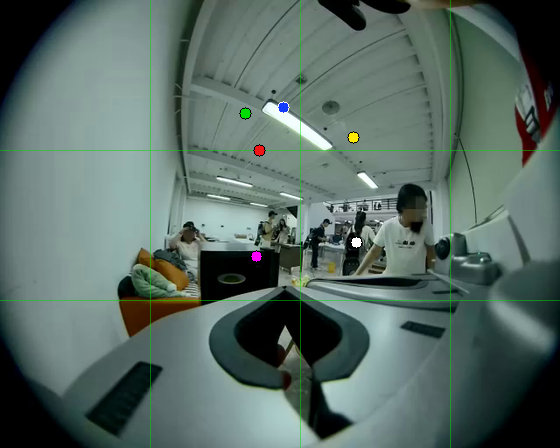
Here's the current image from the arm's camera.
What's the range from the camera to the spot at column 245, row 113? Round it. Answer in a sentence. From the viewpoint of this photo, the spot at column 245, row 113 is 6 feet away.
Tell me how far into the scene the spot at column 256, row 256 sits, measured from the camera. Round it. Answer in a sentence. The spot at column 256, row 256 has a depth from the camera of 2 feet.
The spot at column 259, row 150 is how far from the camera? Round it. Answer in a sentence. Along the camera's viewing axis, the spot at column 259, row 150 is 9 feet out.
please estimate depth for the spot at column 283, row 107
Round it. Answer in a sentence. The depth at the spot at column 283, row 107 is 4 feet.
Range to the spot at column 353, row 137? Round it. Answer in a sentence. From the lens, the spot at column 353, row 137 is about 6 feet away.
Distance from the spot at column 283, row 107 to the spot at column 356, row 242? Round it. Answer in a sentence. The segment joining the spot at column 356, row 242 and the spot at column 283, row 107 has a length of 7 feet.
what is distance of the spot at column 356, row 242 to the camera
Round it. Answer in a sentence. From the viewpoint of this photo, the spot at column 356, row 242 is 7 feet away.
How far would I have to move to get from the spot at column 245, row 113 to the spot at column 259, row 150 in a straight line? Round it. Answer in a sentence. The spot at column 245, row 113 and the spot at column 259, row 150 sit about 4 feet from each other.
